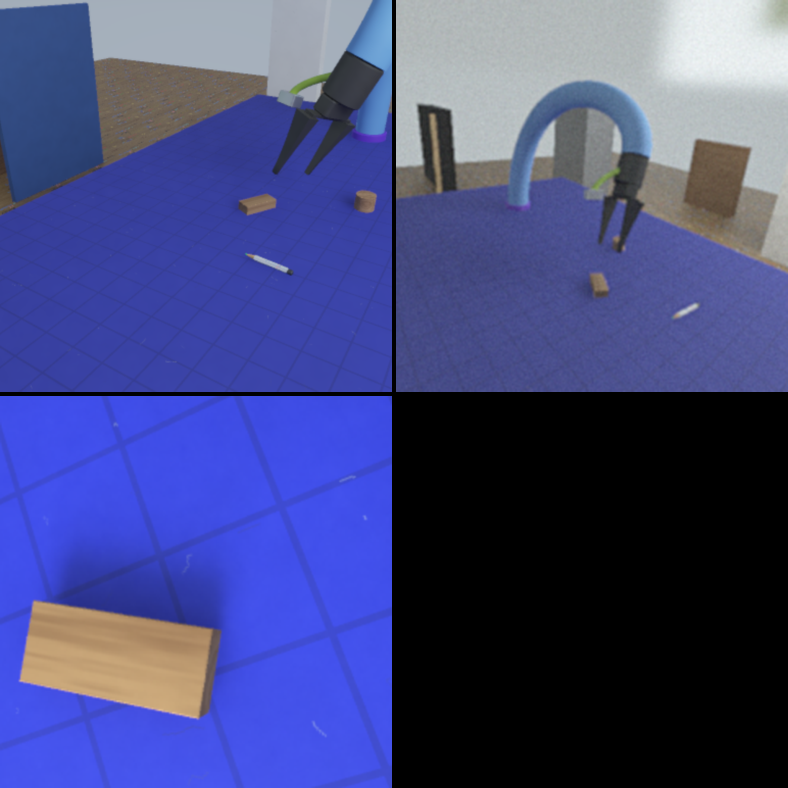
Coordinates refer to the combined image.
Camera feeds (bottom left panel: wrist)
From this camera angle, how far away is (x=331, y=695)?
182mm

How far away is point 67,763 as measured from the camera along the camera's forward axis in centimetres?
20.0

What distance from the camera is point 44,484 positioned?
0.21m

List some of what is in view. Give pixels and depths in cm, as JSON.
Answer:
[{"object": "block", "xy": [121, 657], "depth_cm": 18.0}]

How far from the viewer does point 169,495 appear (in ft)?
0.66

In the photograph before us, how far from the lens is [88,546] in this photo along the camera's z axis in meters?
0.21

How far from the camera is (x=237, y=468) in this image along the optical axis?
0.20 m

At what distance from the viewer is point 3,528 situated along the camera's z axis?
0.22 meters

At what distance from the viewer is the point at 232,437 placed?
19.8 centimetres
